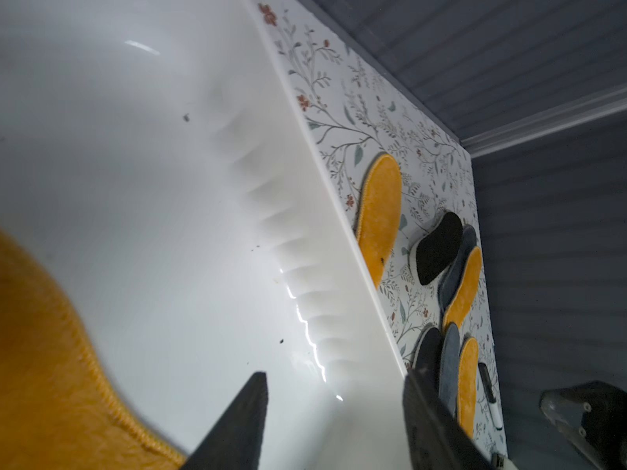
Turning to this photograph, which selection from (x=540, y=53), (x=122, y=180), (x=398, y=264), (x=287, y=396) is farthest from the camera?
(x=540, y=53)

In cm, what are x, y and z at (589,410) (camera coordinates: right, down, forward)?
(22.9, 13.6, 20.0)

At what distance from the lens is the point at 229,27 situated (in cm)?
14.8

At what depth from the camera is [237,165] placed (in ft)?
0.62

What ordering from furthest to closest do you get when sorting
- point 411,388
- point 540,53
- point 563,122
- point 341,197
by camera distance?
point 563,122 > point 540,53 > point 341,197 > point 411,388

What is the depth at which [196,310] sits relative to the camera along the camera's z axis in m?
0.17

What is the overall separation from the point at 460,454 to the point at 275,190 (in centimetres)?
15.8

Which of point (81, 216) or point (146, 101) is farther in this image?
point (146, 101)

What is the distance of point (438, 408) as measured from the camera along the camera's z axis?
0.07 meters

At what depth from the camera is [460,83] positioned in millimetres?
469

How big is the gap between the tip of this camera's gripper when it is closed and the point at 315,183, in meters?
0.11

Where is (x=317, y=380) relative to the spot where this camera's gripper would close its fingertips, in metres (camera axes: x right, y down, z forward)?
(-0.004, 0.066, 0.132)

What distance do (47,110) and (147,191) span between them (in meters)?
0.05

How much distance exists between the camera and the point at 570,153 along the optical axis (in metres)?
0.54

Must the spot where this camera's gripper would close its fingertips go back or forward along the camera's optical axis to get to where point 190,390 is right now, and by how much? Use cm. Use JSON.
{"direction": "forward", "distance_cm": 6.8}

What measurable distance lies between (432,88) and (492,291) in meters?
0.47

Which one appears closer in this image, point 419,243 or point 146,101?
point 146,101

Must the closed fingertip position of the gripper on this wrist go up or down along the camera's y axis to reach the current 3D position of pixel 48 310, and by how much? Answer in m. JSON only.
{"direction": "up", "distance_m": 0.019}

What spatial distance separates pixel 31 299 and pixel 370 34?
0.44 meters

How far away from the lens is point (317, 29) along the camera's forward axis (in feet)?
0.96

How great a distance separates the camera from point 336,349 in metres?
0.22

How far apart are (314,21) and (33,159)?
277 millimetres

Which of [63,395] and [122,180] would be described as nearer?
[63,395]

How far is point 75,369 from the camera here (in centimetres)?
12.9

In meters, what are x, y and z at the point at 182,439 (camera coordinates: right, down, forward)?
(-0.074, 0.109, 0.157)

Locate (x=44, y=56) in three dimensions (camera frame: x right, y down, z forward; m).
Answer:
(-0.130, -0.081, 0.139)

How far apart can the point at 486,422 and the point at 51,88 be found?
725 millimetres
